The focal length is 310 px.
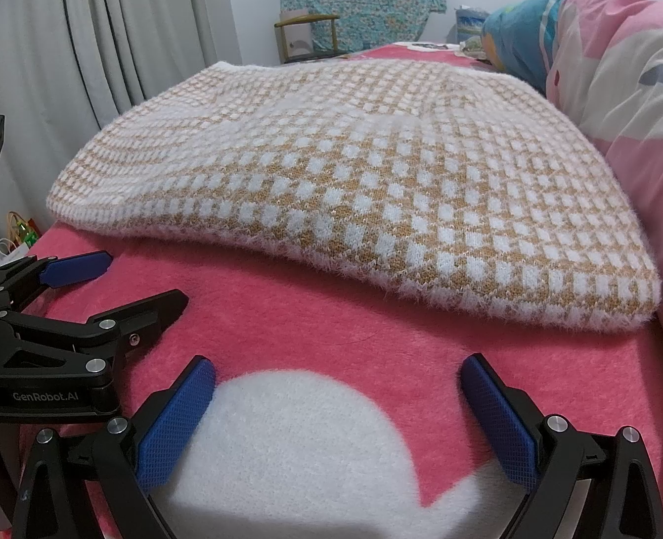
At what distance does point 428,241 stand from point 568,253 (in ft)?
0.217

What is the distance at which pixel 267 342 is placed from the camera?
113mm

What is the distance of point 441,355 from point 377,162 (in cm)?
8.6

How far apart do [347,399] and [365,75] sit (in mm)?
245

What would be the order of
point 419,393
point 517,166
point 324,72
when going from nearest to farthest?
point 419,393
point 517,166
point 324,72

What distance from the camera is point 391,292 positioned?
0.372ft

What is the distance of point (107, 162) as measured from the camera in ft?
0.672

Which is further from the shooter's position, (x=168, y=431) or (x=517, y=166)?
(x=517, y=166)

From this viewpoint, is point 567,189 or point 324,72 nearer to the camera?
point 567,189

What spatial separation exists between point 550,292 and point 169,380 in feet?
0.512

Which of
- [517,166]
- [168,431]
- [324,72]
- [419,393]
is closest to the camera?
[168,431]

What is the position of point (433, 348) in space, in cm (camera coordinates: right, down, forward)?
(3.9, 3.0, 10.6)

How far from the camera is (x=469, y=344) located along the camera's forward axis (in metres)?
0.105

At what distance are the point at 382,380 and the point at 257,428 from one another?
0.047 meters

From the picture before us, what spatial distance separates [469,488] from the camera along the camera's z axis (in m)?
0.070

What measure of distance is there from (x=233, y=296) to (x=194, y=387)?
4.8 centimetres

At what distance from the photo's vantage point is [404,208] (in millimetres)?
115

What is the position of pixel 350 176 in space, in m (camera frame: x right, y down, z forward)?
(0.008, -0.039, 0.122)

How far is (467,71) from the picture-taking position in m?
0.219

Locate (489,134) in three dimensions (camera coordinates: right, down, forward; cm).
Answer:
(9.3, -8.2, 14.7)

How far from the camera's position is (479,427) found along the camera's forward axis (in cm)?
8.4

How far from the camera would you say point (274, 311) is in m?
0.121

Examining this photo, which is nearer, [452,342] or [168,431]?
[168,431]
